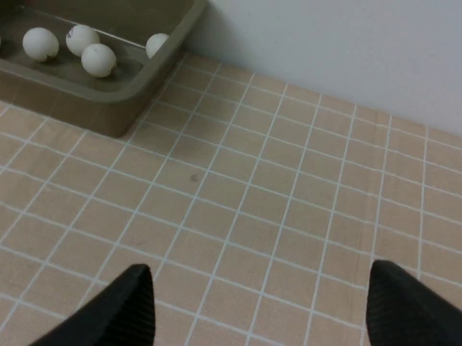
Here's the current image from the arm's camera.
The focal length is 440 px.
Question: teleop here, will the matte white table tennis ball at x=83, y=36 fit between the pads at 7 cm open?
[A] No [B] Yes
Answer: B

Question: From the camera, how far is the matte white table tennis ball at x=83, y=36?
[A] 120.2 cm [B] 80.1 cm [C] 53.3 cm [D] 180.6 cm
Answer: C

